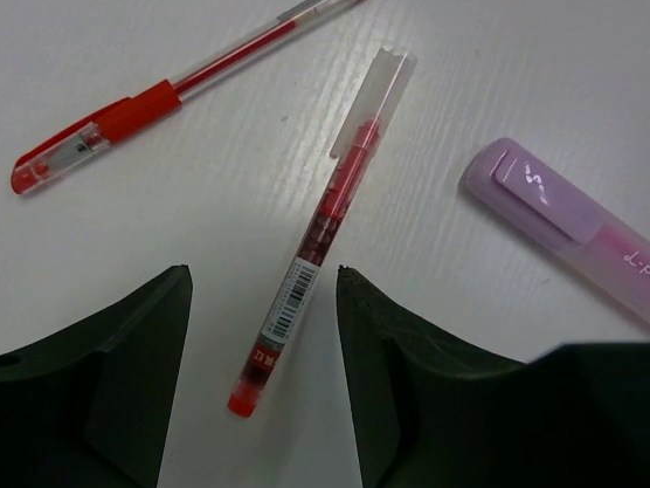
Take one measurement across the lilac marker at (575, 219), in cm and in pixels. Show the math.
Real size ≈ 2.3 cm
Opposite edges: (552, 253), (591, 199)
Size in the image = √((591 - 552)² + (253 - 199)²) = 67 px
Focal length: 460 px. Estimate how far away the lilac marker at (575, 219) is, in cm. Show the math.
Depth = focal length × real size / size in the image = 460 × 2.3 / 67 = 15.8 cm
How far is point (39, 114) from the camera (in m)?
0.166
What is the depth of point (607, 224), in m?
0.160
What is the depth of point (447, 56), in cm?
17.2
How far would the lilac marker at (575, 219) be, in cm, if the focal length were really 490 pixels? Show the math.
Depth = focal length × real size / size in the image = 490 × 2.3 / 67 = 16.8 cm
